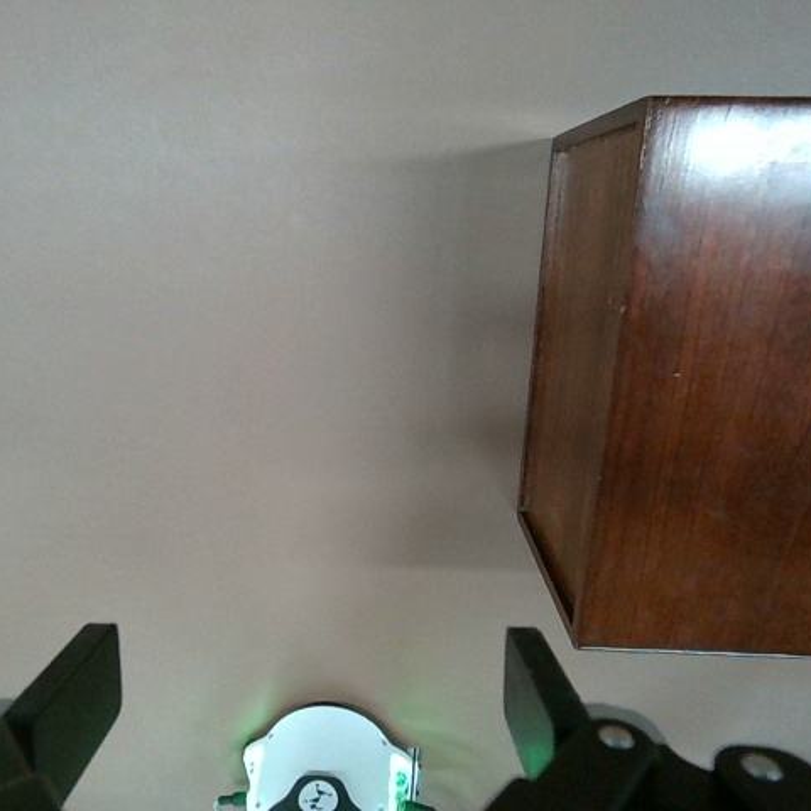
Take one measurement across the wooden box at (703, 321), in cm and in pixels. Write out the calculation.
Physical size: about 34.2 cm
Edge pixels: (703, 98), (703, 649)
Size in the image = 649 - 98 = 551 px
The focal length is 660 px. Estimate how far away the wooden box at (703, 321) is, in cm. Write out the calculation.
Depth = focal length * physical size / size in the image = 660 * 34.2 / 551 = 41.0 cm
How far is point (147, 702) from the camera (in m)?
0.73
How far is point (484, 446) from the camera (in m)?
0.63
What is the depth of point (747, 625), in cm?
43.1
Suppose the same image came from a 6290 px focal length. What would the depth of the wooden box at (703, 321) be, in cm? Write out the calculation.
Depth = focal length * physical size / size in the image = 6290 * 34.2 / 551 = 390.4 cm
